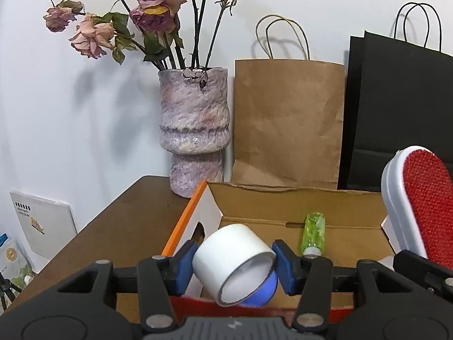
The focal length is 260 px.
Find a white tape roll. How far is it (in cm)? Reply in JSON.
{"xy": [233, 262], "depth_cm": 12.1}
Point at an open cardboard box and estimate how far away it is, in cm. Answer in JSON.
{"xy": [340, 224], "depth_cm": 40.2}
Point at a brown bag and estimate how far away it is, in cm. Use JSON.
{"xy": [288, 124], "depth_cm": 44.2}
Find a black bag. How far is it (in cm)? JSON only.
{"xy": [410, 114], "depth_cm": 35.1}
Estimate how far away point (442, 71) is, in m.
0.306
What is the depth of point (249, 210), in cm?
40.9
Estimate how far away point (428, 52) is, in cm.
30.4
